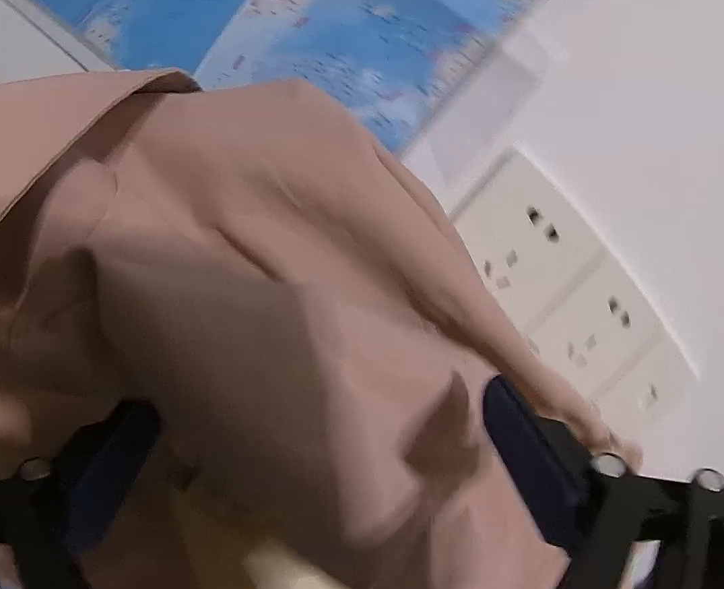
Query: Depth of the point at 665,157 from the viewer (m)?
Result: 0.164 m
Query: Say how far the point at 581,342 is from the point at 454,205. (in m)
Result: 0.100 m
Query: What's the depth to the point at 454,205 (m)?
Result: 0.190 m
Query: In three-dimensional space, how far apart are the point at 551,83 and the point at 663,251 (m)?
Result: 0.104 m
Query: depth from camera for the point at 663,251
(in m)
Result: 0.178 m
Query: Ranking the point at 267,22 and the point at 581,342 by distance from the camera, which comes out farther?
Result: the point at 581,342
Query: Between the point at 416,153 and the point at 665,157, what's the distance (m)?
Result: 0.133 m
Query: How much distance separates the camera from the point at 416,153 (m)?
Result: 0.185 m
